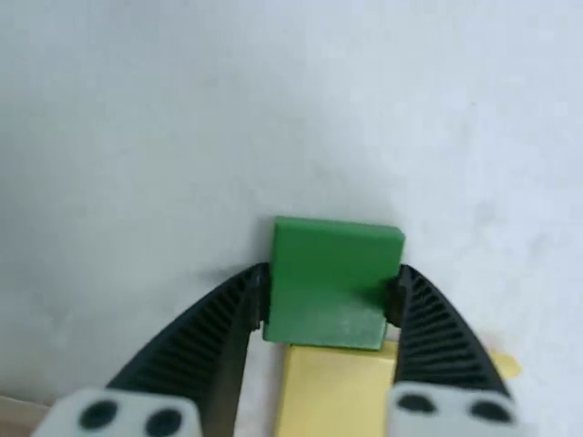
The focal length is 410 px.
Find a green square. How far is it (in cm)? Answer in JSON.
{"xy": [335, 281], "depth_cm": 12.6}
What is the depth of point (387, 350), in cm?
14.0
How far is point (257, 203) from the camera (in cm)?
13.0
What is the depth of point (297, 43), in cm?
12.0
